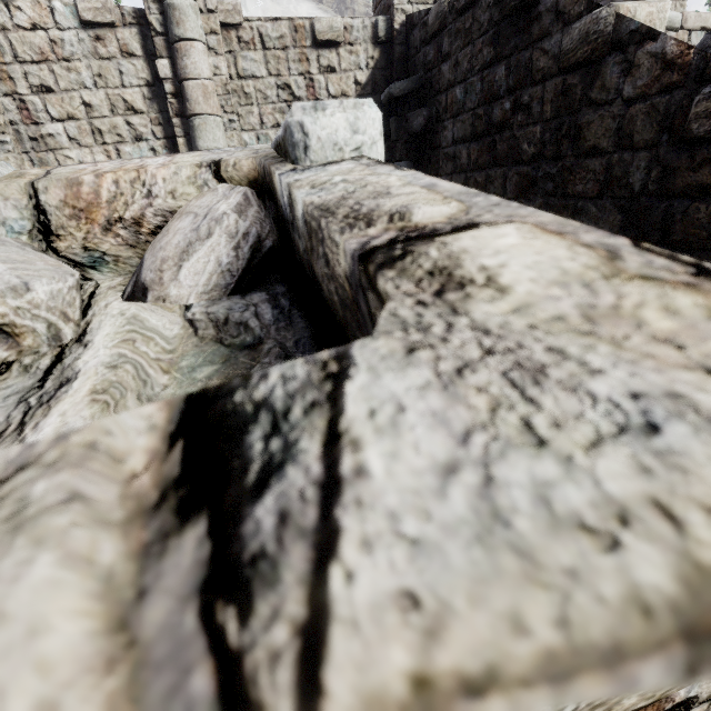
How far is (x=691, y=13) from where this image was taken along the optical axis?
228 inches

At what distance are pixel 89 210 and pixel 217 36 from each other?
351 inches

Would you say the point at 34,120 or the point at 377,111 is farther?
the point at 34,120

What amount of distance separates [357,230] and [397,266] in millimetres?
107

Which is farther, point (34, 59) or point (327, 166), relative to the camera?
point (34, 59)

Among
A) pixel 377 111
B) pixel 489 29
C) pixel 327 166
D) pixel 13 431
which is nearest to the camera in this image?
pixel 13 431

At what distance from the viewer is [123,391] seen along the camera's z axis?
1.66 ft

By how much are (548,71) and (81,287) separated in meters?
6.05

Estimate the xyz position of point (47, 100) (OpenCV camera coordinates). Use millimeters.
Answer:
(-6047, -5001, 6973)

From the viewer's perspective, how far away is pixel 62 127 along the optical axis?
7.18 meters

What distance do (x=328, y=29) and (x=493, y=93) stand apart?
450 cm

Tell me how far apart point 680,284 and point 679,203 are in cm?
472

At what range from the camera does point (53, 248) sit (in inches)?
35.1

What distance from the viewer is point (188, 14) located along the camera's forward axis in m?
6.68

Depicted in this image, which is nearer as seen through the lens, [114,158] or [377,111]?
[377,111]

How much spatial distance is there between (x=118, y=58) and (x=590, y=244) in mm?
10149

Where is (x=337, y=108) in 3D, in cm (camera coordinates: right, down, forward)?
(-4, -52, 75)

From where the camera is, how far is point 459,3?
602 centimetres

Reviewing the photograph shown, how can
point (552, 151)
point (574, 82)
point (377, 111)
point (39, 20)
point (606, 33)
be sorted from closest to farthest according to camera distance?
point (377, 111) < point (606, 33) < point (574, 82) < point (552, 151) < point (39, 20)

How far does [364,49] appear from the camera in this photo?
8055 millimetres

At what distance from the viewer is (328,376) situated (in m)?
0.21

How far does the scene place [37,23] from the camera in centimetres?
656

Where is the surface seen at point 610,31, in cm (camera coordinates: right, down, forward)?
(274, -347, 381)
